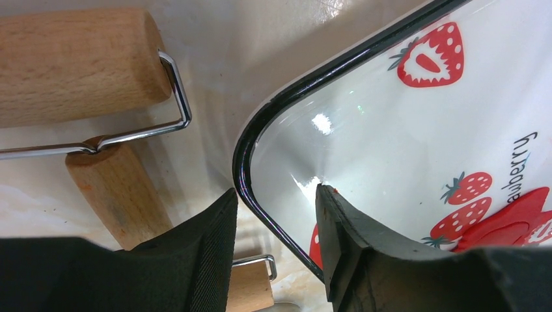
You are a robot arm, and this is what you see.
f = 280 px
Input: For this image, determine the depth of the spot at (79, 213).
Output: 0.135 meters or so.
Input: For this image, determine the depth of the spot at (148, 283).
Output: That's 0.050 meters.
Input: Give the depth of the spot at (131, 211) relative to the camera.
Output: 0.110 meters.
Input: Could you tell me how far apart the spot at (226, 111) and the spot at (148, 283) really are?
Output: roughly 0.082 meters
